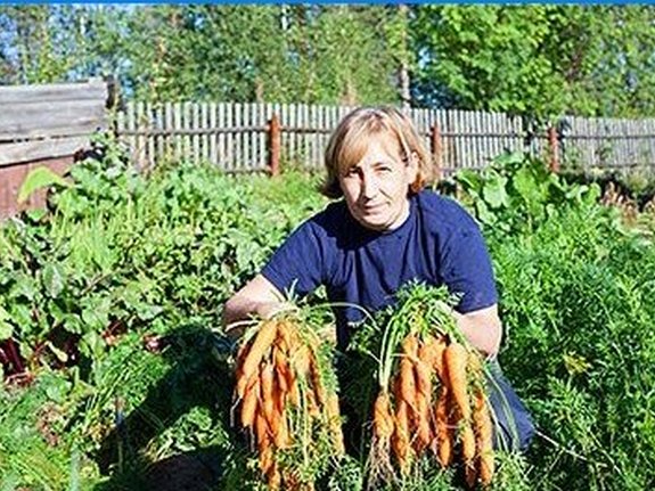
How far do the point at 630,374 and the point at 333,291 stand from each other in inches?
32.8

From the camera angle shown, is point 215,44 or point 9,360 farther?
point 215,44

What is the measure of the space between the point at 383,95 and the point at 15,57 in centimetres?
766

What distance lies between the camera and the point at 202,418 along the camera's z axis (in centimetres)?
405

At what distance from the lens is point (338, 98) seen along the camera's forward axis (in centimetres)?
2304

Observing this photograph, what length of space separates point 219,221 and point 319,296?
253 centimetres

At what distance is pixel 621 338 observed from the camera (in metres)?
3.36

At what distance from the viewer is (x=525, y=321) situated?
3.66 m

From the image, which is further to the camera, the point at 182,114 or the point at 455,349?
the point at 182,114

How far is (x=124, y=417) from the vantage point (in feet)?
13.8

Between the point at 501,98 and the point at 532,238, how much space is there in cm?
2019

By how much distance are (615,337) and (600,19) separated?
2455 cm

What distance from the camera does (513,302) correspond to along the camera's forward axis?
12.0ft

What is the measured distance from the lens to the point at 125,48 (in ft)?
72.6

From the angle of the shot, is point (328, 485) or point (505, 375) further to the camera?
point (505, 375)

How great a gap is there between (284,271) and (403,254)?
0.31 meters

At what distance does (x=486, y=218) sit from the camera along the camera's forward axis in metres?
5.97

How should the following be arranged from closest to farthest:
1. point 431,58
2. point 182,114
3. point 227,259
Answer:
1. point 227,259
2. point 182,114
3. point 431,58

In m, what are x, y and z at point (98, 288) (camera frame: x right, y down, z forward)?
(-0.93, 0.18, 5.08)

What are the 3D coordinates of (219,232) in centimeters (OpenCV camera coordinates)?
(-49, -6, 566)

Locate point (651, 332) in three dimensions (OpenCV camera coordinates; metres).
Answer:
(0.85, 0.23, 3.32)

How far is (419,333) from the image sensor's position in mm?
2724

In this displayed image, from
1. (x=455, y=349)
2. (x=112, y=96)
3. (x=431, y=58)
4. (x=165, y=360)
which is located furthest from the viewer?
(x=431, y=58)
